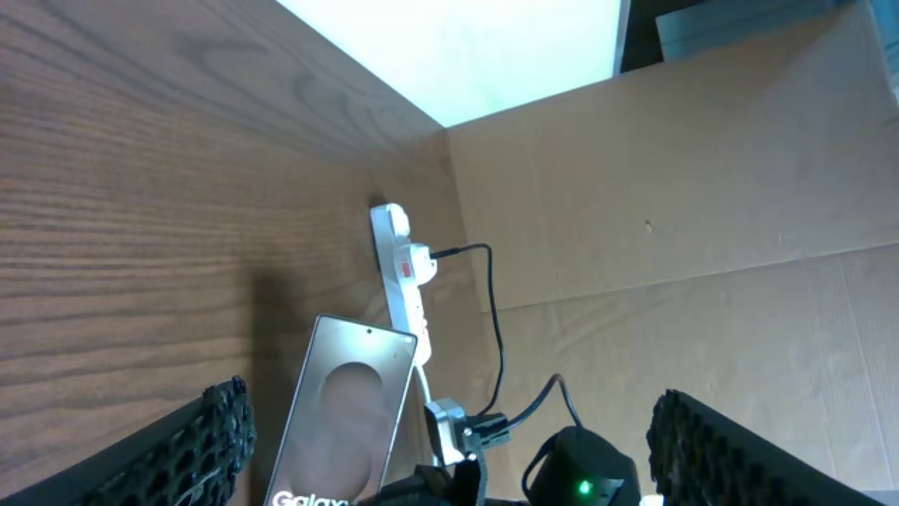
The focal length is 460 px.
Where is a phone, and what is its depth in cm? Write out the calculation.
Location: (357, 366)
Edges: (292, 406), (394, 434)
Apparent span = sqrt((394 - 292)^2 + (434 - 406)^2) = 106 px
Physical span: about 7.7 cm
Distance from the camera = focal length * physical span / apparent span = 460 * 7.7 / 106 = 33.4 cm
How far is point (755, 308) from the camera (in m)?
0.810
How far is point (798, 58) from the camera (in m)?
0.772
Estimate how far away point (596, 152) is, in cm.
88.9
